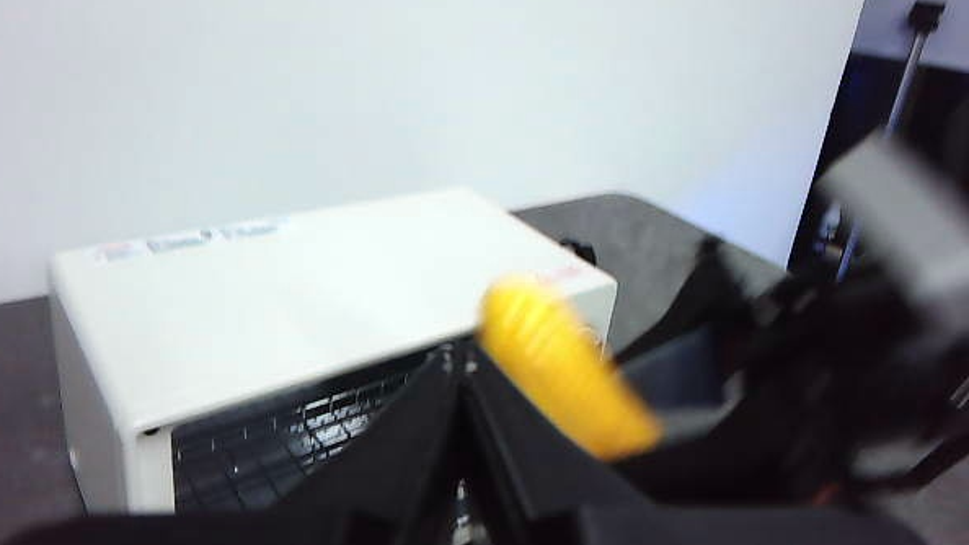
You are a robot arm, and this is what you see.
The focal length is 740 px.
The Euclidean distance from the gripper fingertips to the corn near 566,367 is 0.14 meters.
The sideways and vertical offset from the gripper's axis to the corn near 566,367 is 0.04 meters right and 0.07 meters down.
